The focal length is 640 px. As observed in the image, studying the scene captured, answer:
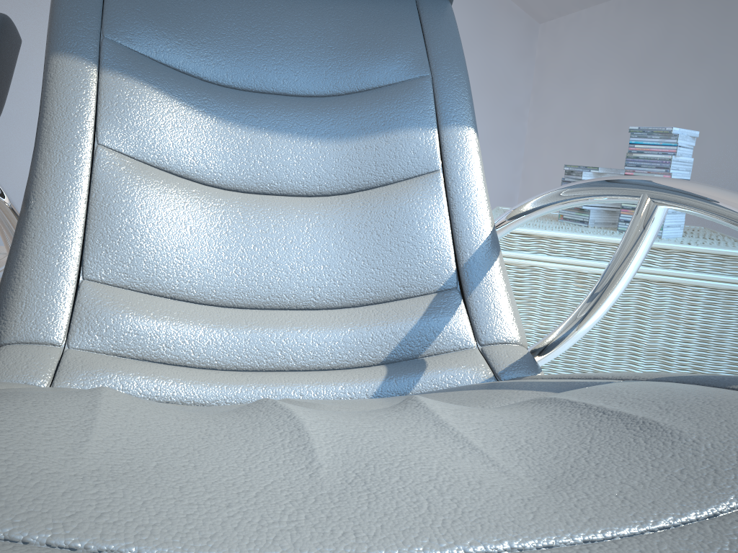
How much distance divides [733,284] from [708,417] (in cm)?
136

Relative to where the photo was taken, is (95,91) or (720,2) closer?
(95,91)

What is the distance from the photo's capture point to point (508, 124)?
154 inches

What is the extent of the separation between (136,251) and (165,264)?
0.04m

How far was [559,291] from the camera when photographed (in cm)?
168

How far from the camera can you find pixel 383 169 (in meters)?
1.02

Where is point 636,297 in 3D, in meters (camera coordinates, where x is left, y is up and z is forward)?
(-0.68, -0.05, 1.63)

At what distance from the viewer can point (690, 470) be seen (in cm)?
33

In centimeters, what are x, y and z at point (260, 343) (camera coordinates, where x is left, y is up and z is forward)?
(14, -9, 85)

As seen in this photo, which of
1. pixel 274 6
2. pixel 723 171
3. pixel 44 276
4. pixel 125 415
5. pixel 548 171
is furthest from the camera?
pixel 548 171

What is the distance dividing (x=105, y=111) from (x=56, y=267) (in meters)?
0.26

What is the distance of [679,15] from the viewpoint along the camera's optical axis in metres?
2.70

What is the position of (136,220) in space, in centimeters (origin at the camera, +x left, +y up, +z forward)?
(31, 8, 86)

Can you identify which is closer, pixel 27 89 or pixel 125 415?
pixel 125 415

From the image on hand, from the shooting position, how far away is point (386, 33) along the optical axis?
116 cm

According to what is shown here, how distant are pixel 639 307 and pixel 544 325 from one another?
0.79 feet

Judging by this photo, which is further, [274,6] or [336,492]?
[274,6]

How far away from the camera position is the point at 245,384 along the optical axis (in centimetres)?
79

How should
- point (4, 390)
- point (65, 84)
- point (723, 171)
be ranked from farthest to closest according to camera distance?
point (723, 171)
point (65, 84)
point (4, 390)

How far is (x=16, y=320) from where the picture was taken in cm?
75

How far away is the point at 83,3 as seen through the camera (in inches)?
39.0

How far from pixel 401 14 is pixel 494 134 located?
110 inches

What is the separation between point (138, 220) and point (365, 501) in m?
0.67
